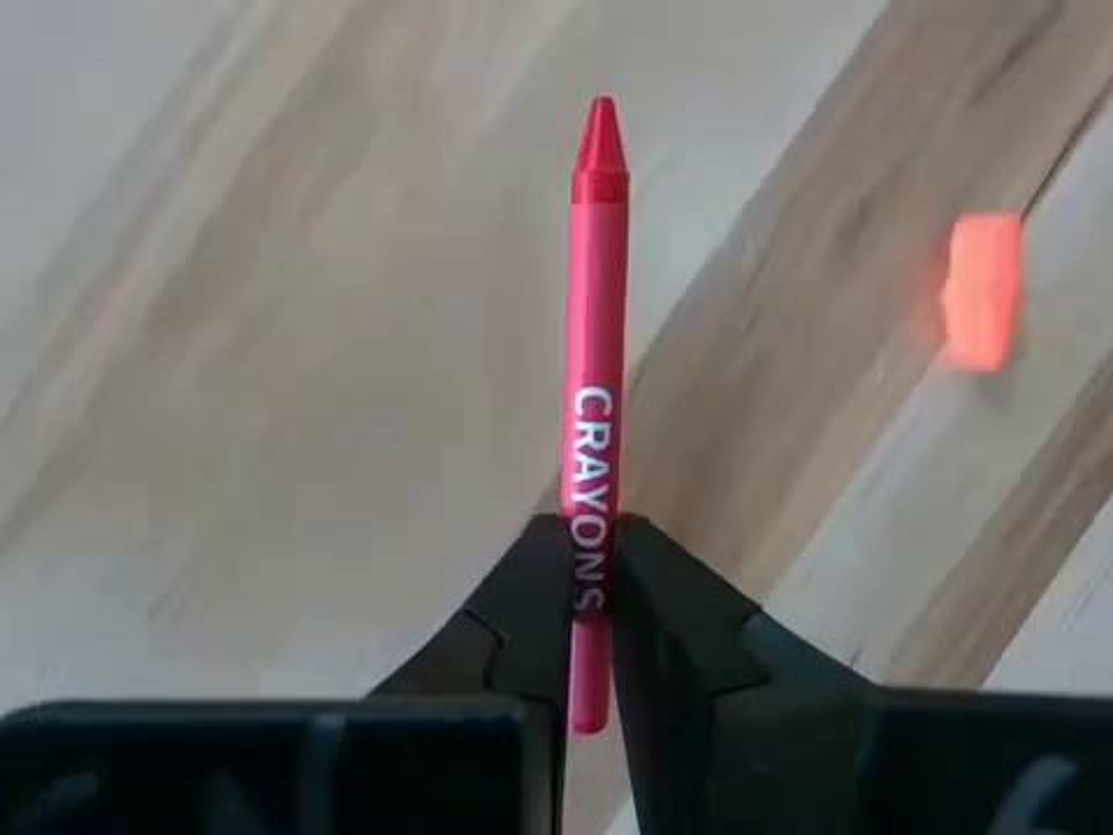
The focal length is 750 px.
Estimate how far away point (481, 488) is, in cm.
12.7
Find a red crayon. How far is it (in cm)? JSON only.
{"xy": [587, 407], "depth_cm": 9.8}
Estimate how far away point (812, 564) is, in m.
0.134
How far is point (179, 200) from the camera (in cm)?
12.1
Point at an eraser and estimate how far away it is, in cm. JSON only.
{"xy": [984, 293], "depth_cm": 12.8}
